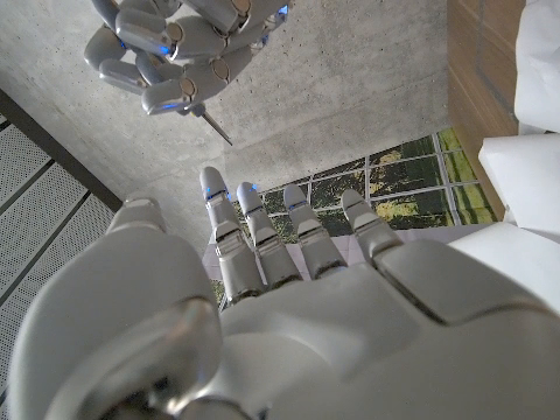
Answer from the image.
* **the point at (76, 208) camera distance:** 1.179 metres.
* **camera-to-point at (228, 174) distance:** 1.161 metres.
* **farther object (the point at (390, 44) | the point at (47, 113)):** The point at (47, 113).
